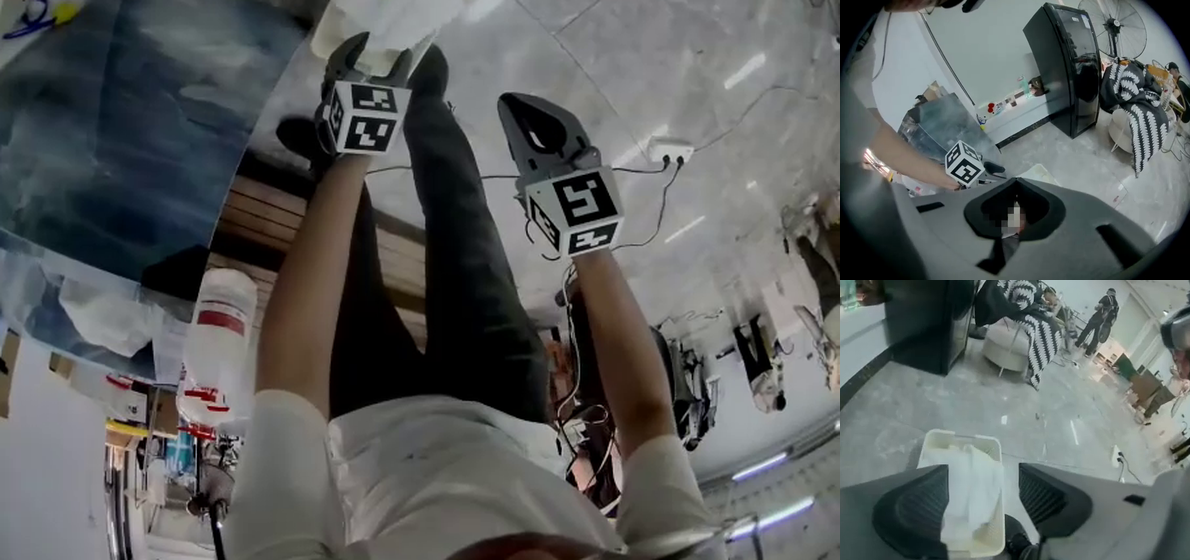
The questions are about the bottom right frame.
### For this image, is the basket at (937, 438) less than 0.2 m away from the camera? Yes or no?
No.

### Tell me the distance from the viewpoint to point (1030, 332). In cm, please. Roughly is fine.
It's about 57 cm away.

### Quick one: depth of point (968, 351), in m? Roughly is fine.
0.95 m.

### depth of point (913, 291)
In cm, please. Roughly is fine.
27 cm from the camera.

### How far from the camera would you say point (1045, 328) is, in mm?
Around 635 mm.

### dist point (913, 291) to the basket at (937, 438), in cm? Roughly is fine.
It's about 65 cm.

